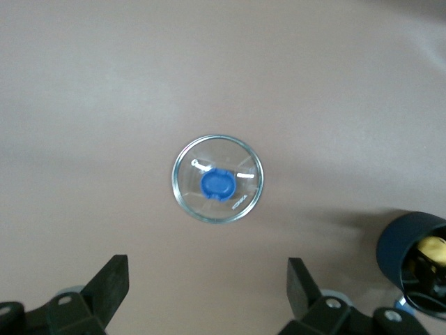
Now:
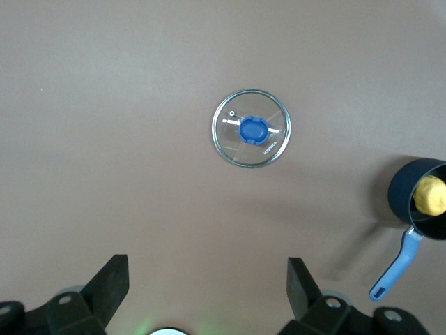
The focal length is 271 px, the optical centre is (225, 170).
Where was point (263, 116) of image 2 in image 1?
[230, 164]
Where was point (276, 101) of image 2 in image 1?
[246, 148]
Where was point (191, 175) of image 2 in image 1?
[150, 231]
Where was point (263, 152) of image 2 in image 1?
[231, 207]
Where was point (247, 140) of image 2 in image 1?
[210, 196]
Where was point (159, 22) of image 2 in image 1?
[111, 59]
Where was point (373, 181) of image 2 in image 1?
[358, 237]
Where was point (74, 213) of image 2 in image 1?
[11, 275]
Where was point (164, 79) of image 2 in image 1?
[116, 122]
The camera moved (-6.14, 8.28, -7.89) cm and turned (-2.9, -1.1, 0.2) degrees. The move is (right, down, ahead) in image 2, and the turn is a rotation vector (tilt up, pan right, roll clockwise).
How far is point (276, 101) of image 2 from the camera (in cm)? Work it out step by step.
In image 1: (246, 148)
Lens distortion: small
With the camera's turn undone = (246, 148) rotated by (2.9, 1.1, -0.2) degrees = (251, 134)
Disparity in y = 134 - 101 = 33 px
Pixels from centre = 134 - 170 = -36 px
Depth = (focal length * move down - pixels from centre * move ahead) / disparity = (271 * 8.28 - (-36) * (-7.89)) / 33 = (2243.88 - 284.04) / 33 = 1959.84 / 33 = 59.4 cm
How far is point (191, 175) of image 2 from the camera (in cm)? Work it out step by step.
In image 1: (150, 231)
Lens distortion: small
With the camera's turn undone = (150, 231) rotated by (2.9, 1.1, -0.2) degrees = (156, 217)
Disparity in y = 217 - 175 = 42 px
Pixels from centre = 217 - 170 = 47 px
Depth = (focal length * move down - pixels from centre * move ahead) / disparity = (271 * 8.28 - 47 * (-7.89)) / 42 = (2243.88 - (-370.83)) / 42 = 2614.71 / 42 = 62.3 cm
